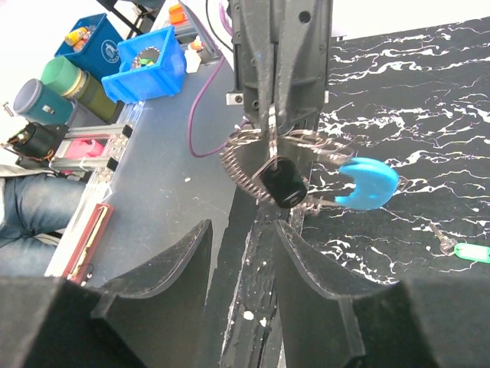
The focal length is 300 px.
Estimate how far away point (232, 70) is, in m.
0.81
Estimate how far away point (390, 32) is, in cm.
65.5
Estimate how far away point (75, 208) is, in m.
0.85
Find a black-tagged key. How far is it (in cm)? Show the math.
Position in the image: (283, 182)
Edges: (271, 162), (297, 204)
Apparent size = √((297 − 271)² + (204 − 162)²) = 49 px
Actual size ≈ 2.8 cm
Distance from the camera = focal length × actual size ÷ apparent size = 300 × 2.8 ÷ 49 = 17.1 cm
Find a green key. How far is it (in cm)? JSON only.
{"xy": [472, 252], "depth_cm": 41.7}
